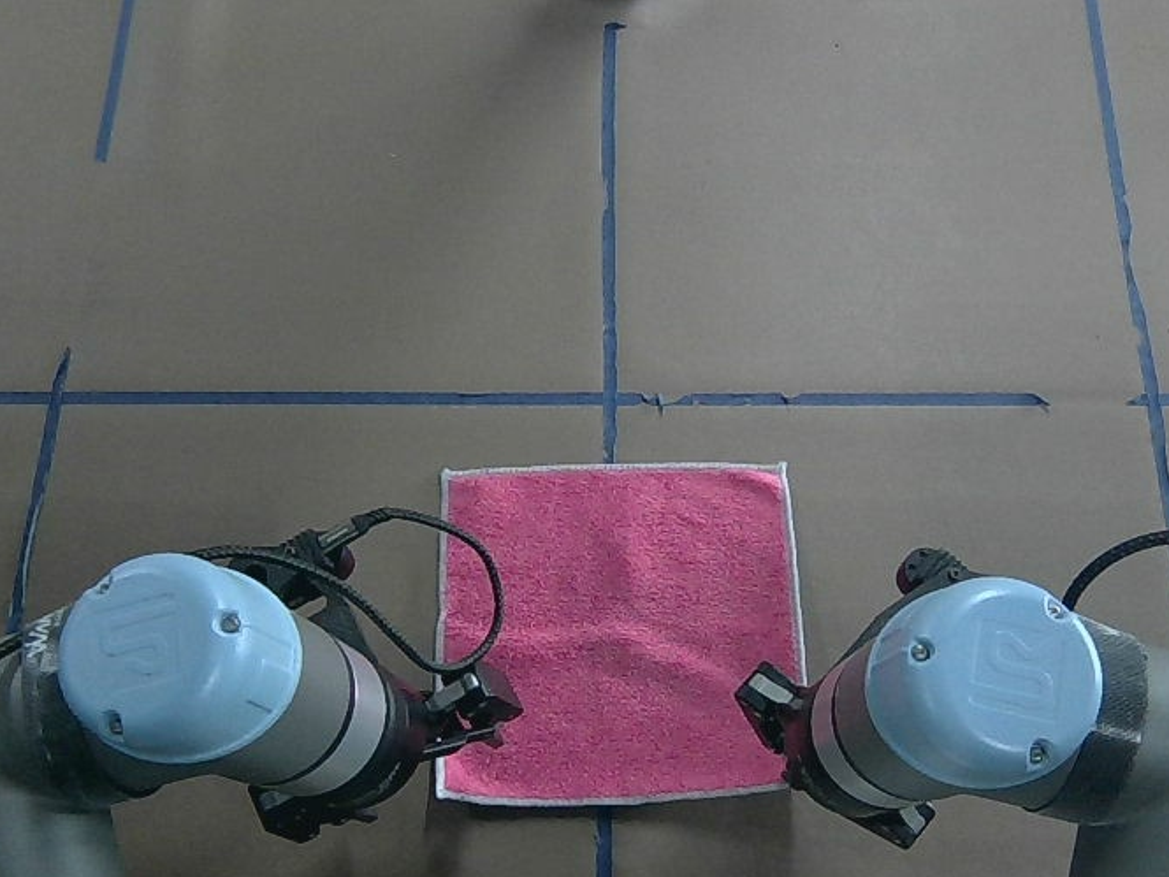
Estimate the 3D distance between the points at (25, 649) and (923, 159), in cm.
76.2
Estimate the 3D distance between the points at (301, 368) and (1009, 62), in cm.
62.6
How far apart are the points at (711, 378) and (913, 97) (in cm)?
30.6
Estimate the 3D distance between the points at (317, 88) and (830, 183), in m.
0.419
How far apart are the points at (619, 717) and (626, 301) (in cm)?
32.0
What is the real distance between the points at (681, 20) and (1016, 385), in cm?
41.9
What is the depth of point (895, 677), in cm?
45.8
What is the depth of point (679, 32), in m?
1.021
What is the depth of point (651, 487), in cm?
87.0
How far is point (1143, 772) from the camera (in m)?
0.463
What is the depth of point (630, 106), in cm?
98.9
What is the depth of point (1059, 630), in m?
0.449
